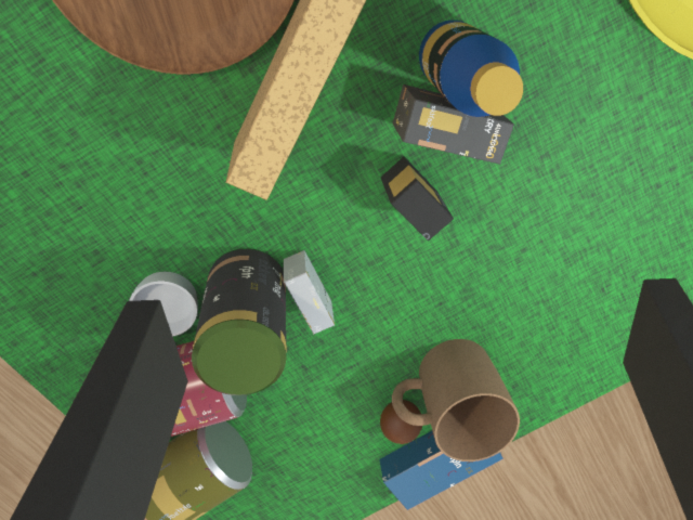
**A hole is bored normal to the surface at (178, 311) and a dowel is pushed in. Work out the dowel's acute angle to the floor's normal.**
0 deg.

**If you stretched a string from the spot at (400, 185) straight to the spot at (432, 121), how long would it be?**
6 centimeters.

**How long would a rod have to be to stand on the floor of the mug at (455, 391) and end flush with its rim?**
9 centimeters.

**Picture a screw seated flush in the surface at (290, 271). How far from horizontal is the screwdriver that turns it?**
0 deg.

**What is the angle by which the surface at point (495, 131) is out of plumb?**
90 deg.

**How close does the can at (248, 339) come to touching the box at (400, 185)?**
12 centimeters.

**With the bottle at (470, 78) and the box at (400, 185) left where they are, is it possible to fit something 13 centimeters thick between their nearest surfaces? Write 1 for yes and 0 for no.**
0

